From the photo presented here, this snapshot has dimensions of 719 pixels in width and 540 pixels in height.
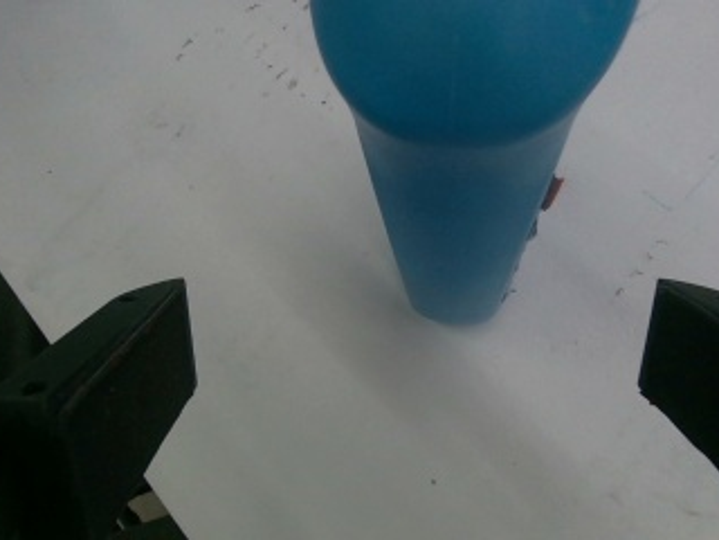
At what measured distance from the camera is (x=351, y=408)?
0.705 ft

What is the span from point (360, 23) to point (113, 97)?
0.270 meters

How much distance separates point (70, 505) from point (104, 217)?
237 mm

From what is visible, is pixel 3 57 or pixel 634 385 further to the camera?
pixel 3 57

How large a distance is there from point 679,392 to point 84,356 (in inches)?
3.76

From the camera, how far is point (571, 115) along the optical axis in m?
0.075

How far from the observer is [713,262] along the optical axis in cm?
20.4

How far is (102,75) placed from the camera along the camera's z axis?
0.296m

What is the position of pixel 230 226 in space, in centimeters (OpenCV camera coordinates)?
(-6.6, -2.2, 25.1)

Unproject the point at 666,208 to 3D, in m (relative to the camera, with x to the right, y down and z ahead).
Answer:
(0.137, -0.028, 0.214)

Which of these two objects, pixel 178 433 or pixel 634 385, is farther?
pixel 178 433

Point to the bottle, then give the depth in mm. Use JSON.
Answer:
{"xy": [463, 145], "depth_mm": 75}

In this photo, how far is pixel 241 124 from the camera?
0.877 feet

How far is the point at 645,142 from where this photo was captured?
22.4 cm

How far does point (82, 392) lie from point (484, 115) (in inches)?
2.60

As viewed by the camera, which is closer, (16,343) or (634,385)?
(634,385)

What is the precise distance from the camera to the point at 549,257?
217mm

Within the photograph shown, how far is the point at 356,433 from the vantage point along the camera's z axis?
0.695 feet
